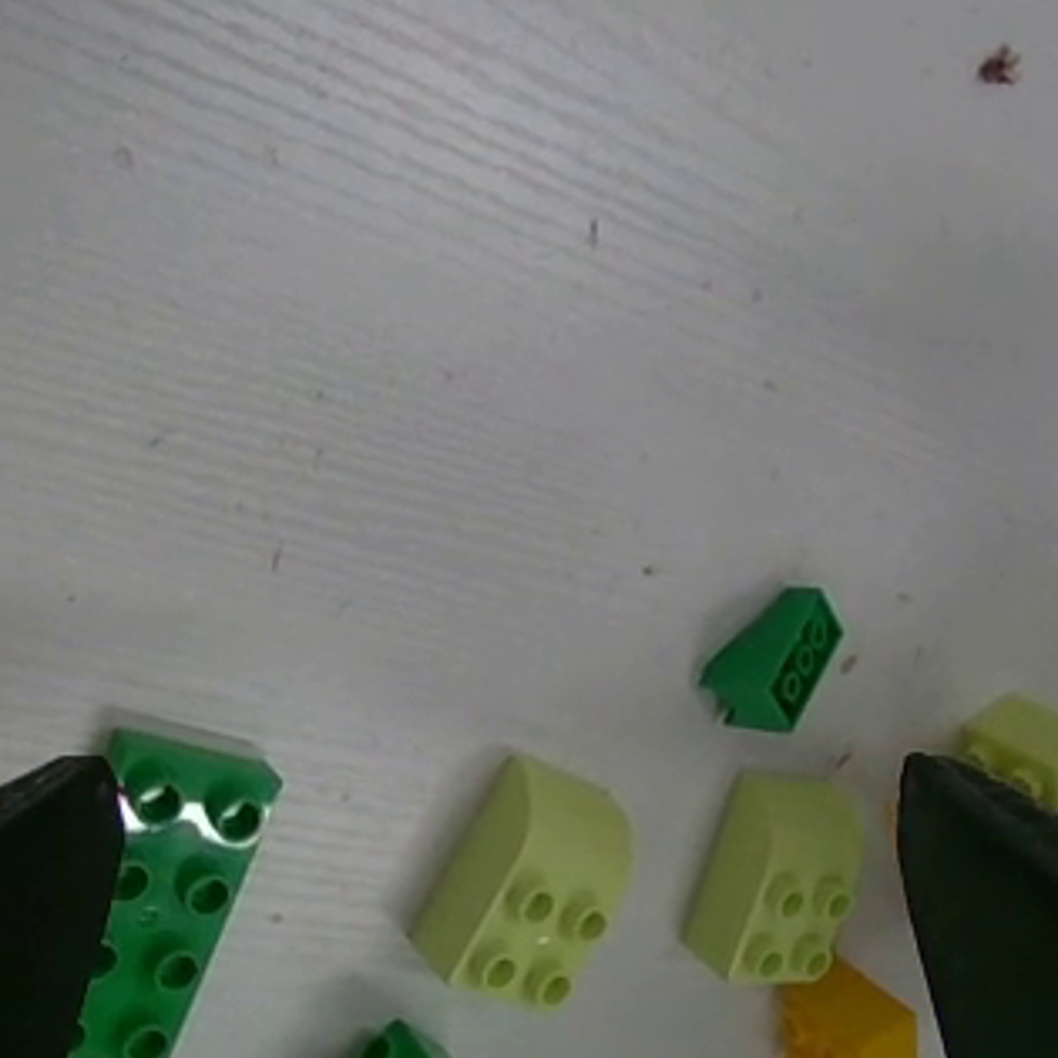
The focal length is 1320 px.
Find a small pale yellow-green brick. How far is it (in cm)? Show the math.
Position in the image: (535, 874)
Edges: (477, 990), (589, 783)
Size in pixels = √((589 − 477)² + (990 − 783)²) = 235 px
Actual size ≈ 5.2 cm
Depth = focal length × actual size / size in pixels = 1320 × 5.2 / 235 = 29.2 cm
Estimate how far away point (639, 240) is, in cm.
26.1
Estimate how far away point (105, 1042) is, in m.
0.25
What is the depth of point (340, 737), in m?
0.26
